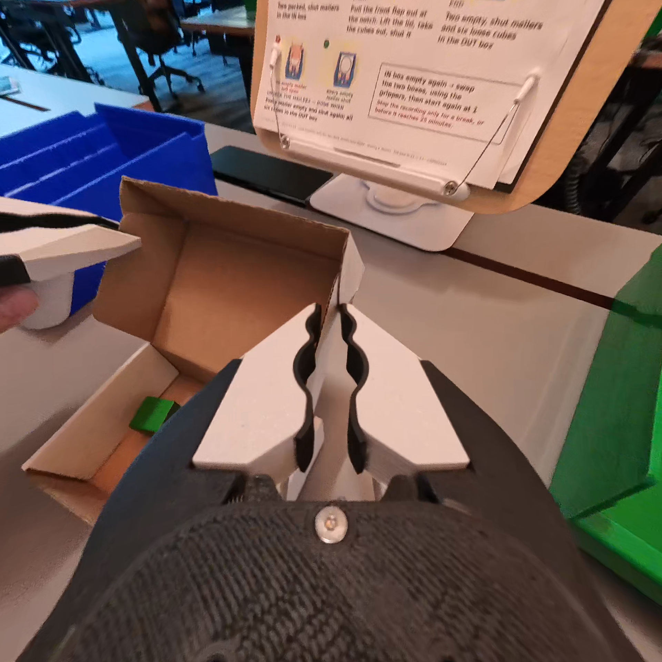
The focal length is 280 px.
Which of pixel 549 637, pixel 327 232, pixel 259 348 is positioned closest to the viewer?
pixel 549 637

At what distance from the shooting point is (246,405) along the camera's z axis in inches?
3.05

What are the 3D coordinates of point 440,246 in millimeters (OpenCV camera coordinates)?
(142, -110, 362)

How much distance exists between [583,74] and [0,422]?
546 millimetres

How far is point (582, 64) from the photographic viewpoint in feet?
0.666

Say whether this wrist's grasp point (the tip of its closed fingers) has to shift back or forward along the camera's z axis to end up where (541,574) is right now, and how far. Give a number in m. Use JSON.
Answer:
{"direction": "back", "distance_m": 0.108}

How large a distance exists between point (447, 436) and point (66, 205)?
36.9 centimetres

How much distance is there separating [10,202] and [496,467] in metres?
0.250

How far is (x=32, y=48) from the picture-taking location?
3.303 metres

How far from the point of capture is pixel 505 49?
0.713 feet

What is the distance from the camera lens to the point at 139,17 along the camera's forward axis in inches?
96.96

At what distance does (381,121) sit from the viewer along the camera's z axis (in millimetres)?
272

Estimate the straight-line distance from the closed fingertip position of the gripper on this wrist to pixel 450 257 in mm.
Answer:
267

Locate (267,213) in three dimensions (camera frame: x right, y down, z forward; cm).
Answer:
(-3.4, -6.2, 14.8)

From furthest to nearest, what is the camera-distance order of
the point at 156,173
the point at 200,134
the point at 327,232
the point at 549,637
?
the point at 200,134, the point at 156,173, the point at 327,232, the point at 549,637

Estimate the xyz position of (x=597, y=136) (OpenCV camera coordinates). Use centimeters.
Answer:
(194.1, -142.3, 202.7)

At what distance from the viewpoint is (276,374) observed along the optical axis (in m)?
0.087

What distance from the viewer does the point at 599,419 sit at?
18.7cm

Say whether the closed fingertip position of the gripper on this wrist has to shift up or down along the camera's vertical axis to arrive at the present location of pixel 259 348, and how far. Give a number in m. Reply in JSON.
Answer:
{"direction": "down", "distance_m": 0.021}

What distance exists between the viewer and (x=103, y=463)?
22.0cm

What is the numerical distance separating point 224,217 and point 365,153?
187mm

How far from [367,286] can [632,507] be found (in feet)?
0.911

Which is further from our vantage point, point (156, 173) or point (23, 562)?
point (156, 173)

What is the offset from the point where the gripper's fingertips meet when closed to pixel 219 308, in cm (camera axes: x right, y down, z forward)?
(-8.2, -0.2, 5.2)

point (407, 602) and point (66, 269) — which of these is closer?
point (407, 602)

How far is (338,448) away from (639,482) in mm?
167

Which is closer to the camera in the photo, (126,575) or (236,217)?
(126,575)
